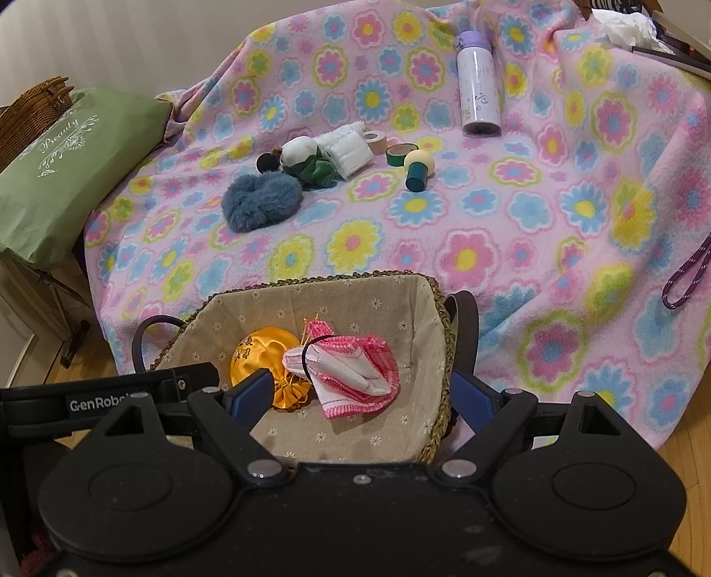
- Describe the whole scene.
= A pink blanket with colourful flowers is draped over a piece of furniture, with a bottle, a fluffy blue-grey item, rolls of tape and other small things lying on it. In front is a fabric-lined basket holding a shiny golden-yellow pouch and a pink and white cloth item. A black gripper reaches in from the bottom, and a green cushion-like item sits at the left.
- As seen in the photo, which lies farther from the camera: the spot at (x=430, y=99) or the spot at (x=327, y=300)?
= spot at (x=430, y=99)
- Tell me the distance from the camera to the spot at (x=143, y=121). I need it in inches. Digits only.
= 20.2
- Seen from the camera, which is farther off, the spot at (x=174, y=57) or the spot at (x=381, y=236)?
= spot at (x=174, y=57)
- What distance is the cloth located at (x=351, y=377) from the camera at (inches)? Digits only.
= 9.8
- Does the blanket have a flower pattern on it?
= Yes, it does.
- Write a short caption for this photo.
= A black gripper faces a lined basket and an assortment of small items on a bright floral blanket.
